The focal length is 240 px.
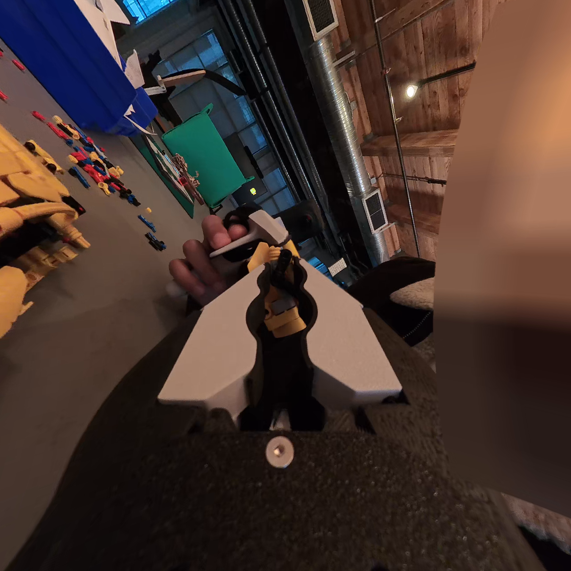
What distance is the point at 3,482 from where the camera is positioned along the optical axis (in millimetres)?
94

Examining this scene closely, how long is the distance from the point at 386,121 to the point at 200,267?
450.8 cm

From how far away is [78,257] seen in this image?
20.2 cm

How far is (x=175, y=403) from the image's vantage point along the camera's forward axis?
63mm

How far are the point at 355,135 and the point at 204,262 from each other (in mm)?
4015

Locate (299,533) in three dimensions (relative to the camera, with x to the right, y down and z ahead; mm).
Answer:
(2, 41, 40)

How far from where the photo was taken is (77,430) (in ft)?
0.418

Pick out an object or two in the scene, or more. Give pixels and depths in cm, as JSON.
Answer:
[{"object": "grey desk", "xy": [108, 278], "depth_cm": 22.1}, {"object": "blue plastic bin", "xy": [68, 62], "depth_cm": 31.8}]

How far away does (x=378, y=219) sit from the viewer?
412.4 centimetres

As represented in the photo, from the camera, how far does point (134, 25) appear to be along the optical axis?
462.1 centimetres

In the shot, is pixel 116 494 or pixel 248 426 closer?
pixel 116 494

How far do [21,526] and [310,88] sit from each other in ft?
18.483

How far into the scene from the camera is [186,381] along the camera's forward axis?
68 millimetres

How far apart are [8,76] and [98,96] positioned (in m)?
0.095

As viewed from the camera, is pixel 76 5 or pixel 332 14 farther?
pixel 332 14

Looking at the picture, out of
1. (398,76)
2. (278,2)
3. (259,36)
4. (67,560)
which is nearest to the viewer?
(67,560)

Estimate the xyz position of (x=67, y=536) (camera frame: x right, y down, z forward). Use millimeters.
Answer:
(-37, 43, 41)

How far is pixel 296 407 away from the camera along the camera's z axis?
285mm
